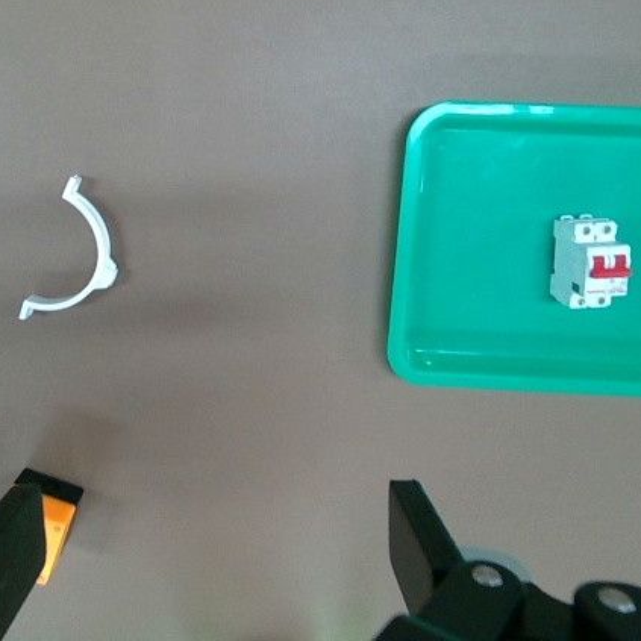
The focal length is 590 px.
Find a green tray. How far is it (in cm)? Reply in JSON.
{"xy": [491, 170], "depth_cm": 53.9}
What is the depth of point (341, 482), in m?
0.63
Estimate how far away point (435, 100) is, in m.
0.53
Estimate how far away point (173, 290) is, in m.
0.58
